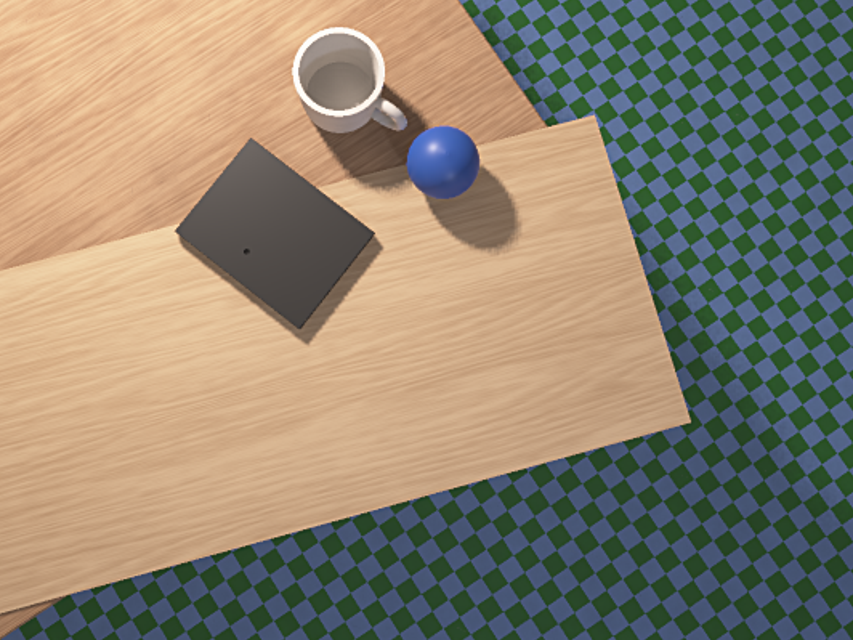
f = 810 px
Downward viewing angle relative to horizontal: 84°
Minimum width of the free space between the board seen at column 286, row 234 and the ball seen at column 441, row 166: 54 mm
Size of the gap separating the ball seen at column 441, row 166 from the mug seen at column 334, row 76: 14 mm
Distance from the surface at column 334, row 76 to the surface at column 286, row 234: 156 mm
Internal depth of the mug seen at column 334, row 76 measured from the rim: 59 mm
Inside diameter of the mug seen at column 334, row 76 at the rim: 68 mm
